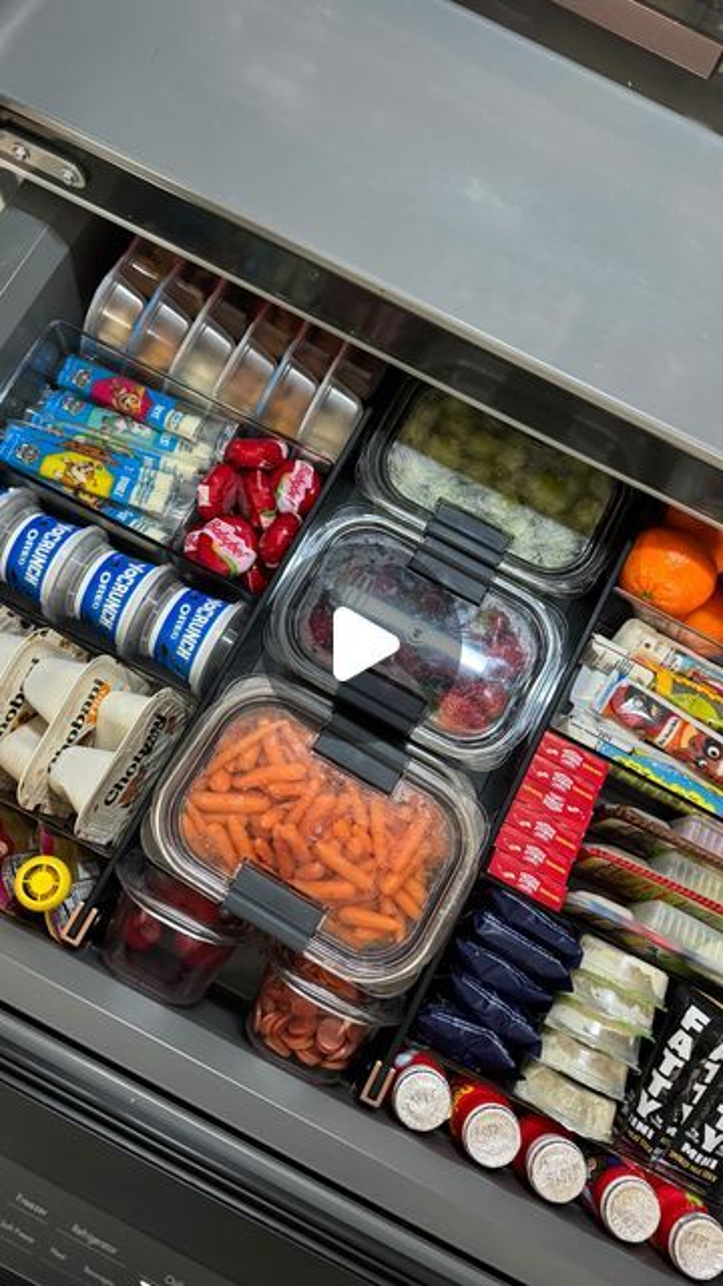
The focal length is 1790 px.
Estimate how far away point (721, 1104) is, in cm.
118.3
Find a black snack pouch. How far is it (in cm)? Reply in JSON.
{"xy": [464, 1041], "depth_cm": 117.8}
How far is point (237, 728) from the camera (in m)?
1.182
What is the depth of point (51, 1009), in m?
1.096
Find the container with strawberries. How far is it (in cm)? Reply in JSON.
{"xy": [432, 631], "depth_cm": 121.1}
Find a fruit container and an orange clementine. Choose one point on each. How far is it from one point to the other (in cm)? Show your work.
Fruit container: pixel (318, 834), depth ≈ 114.6 cm
Orange clementine: pixel (669, 571), depth ≈ 122.2 cm
Difference across the image ≈ 29.4 cm
Depth difference = 122.2 - 114.6 = 7.6 cm
Straight-line distance = √(difference across the image² + depth difference²) = √(29.4² + 7.6²) = 30.4 cm
